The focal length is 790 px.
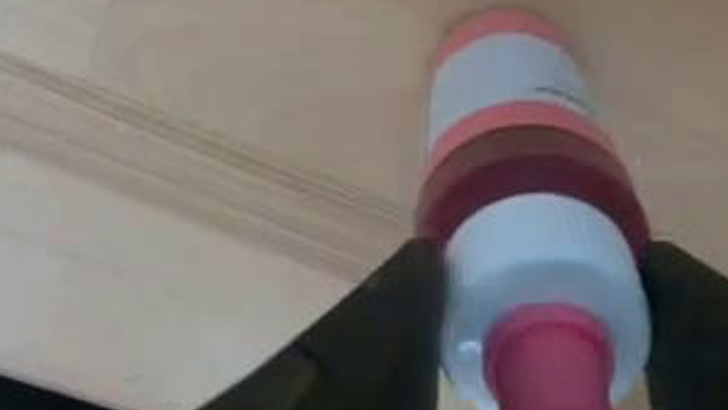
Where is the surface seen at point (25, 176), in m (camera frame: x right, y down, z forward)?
(-0.078, -0.007, 0.198)

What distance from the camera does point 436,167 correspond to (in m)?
0.112

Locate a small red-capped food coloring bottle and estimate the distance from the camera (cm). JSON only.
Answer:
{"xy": [526, 225], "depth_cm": 9.0}

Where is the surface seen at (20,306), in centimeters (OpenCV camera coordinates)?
(-8.5, 2.5, 21.6)

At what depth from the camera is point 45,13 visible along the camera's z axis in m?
0.178

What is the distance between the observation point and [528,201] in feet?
0.310

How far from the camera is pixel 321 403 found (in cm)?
6.3

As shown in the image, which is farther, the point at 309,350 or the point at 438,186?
the point at 438,186

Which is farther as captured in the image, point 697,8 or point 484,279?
point 697,8

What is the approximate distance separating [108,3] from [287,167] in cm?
5.3

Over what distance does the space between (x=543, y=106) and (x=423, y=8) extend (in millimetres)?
63

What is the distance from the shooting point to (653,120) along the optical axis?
0.178m

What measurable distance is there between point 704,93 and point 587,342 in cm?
11.4

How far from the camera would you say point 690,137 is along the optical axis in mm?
180

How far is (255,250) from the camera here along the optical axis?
0.665 ft

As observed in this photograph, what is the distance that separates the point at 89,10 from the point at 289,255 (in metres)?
0.073

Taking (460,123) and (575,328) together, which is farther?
(460,123)

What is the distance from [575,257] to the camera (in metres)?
0.086
